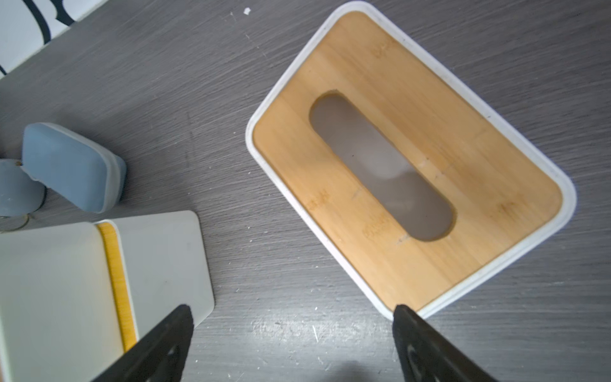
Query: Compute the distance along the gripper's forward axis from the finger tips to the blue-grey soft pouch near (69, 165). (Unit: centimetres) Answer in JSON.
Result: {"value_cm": 20.2}
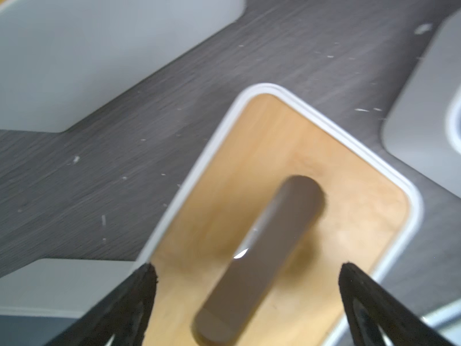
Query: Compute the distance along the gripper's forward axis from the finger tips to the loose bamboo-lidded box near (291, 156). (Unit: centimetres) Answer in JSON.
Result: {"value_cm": 3.5}
